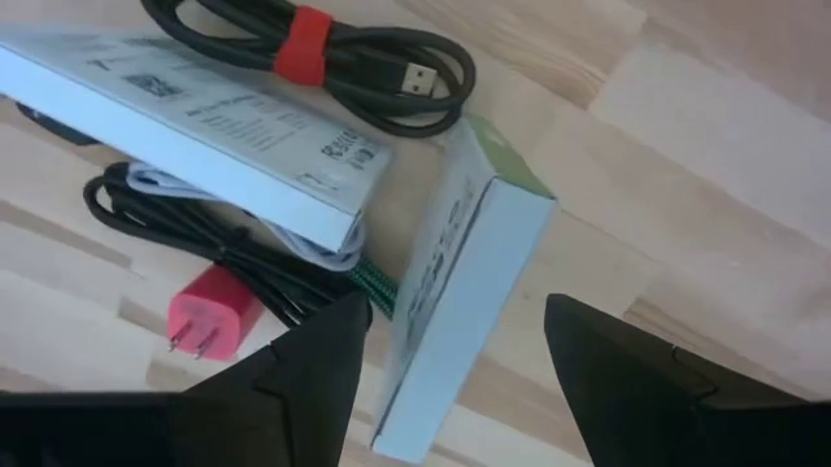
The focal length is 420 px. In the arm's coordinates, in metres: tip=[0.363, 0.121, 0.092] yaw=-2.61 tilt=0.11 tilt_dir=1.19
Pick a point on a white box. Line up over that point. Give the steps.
White box: pixel (491, 208)
Where the gripper would land: (457, 307)
Offset right in the image: about 0.006 m
Offset up in the image: about 0.031 m
Image right, in the arm's axes = (cos(yaw), sin(yaw)) = (cos(-2.61), sin(-2.61)) = (-0.862, -0.507)
Image up, in the arm's axes = (-sin(yaw), cos(yaw)) = (0.507, -0.862)
Move = offset right * image right + offset up * image up = 0.006 * (-0.862, -0.507) + 0.031 * (0.507, -0.862) = (0.011, -0.030) m
New position = tip + move = (0.363, 0.121) + (0.011, -0.030) = (0.374, 0.091) m
Length of the move = sqrt(0.011^2 + (-0.030)^2) = 0.032 m
Lined up to begin with (within 0.02 m)? 0.032 >= 0.02, so no
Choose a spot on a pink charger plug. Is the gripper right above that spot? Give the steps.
Pink charger plug: pixel (214, 310)
Where the gripper would land: (457, 307)
Offset right in the image: about -0.112 m
Offset up in the image: about -0.052 m
Image right, in the arm's axes = (cos(yaw), sin(yaw)) = (cos(-2.61), sin(-2.61)) = (-0.862, -0.507)
Image up, in the arm's axes = (-sin(yaw), cos(yaw)) = (0.507, -0.862)
Move = offset right * image right + offset up * image up = -0.112 * (-0.862, -0.507) + (-0.052) * (0.507, -0.862) = (0.070, 0.102) m
New position = tip + move = (0.363, 0.121) + (0.070, 0.102) = (0.433, 0.223) m
Length of the move = sqrt(0.070^2 + 0.102^2) = 0.124 m
Lined up (within 0.02 m)? 0.124 >= 0.02, so no
